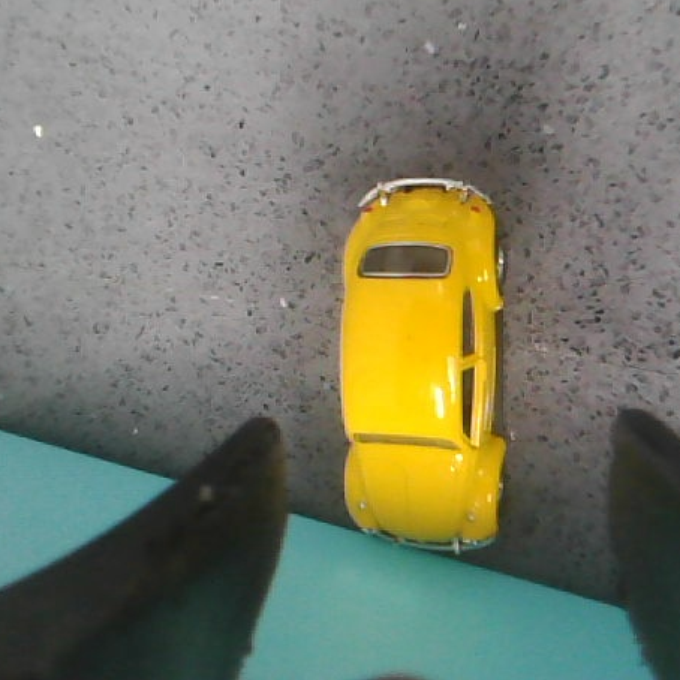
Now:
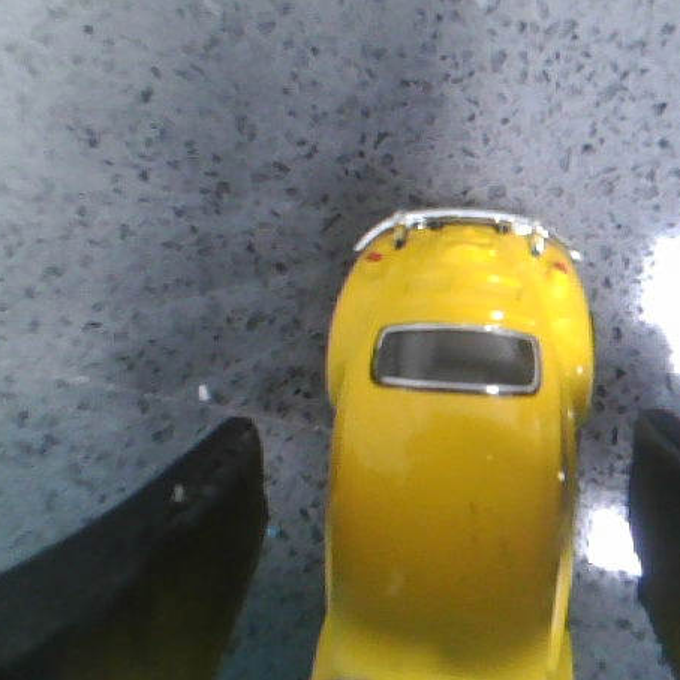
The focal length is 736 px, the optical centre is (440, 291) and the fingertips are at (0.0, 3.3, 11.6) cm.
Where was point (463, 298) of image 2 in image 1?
[411, 228]
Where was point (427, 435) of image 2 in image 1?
[386, 304]
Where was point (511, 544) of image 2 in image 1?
[431, 368]
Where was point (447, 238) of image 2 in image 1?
[409, 196]
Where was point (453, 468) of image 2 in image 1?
[399, 320]
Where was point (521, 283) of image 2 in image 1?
[448, 218]
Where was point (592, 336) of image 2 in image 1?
[496, 249]
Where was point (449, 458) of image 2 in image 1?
[397, 315]
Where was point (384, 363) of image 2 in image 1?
[365, 266]
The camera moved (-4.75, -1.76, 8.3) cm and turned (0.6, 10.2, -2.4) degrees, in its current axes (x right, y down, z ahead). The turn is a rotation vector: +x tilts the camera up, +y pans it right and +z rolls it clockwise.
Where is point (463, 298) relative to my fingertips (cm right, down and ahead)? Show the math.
Match in image 1: (411, 228)
Lens distortion: small
With the camera's turn undone = (411, 228) rotated by (-0.6, -10.2, 2.4) degrees = (280, 230)
Parallax in x = 280 - 463 = -183 px
Pixels from centre = 280 - 440 = -160 px
Depth = (focal length * move right - pixels from centre * move ahead) / parallax = (736 * (-4.75) - (-160) * 8.3) / (-183) = (-3496 - (-1328)) / (-183) = -2168 / (-183) = 11.8 cm
Right of the camera = (x - centre x) * depth / focal length = (463 - 440) * 11.8 / 736 = 0.4 cm
Down from the camera = (y - centre y) * depth / focal length = (298 - 291) * 11.8 / 736 = 0.1 cm
Offset = (right, down, depth) - fingertips = (0.4, 0.1, 11.8) - (0.0, 3.3, 11.6) = (0.4, -3.2, 0.2) cm
Would the fingertips close on that exact spot? no
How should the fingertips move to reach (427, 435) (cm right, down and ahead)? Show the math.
Match in image 1: (386, 304)
Lens distortion: small
With the camera's turn undone = (386, 304) rotated by (-0.6, -10.2, 2.4) degrees = (250, 307)
Parallax in x = 250 - 427 = -177 px
Pixels from centre = 250 - 440 = -190 px
Depth = (focal length * move right - pixels from centre * move ahead) / parallax = (736 * (-4.75) - (-190) * 8.3) / (-177) = (-3496 - (-1577)) / (-177) = -1919 / (-177) = 10.8 cm
Right of the camera = (x - centre x) * depth / focal length = (427 - 440) * 10.8 / 736 = -0.2 cm
Down from the camera = (y - centre y) * depth / focal length = (435 - 291) * 10.8 / 736 = 2.1 cm
Offset = (right, down, depth) - fingertips = (-0.2, 2.1, 10.8) - (0.0, 3.3, 11.6) = (-0.2, -1.2, -0.8) cm
Would the fingertips close on that exact spot? maybe
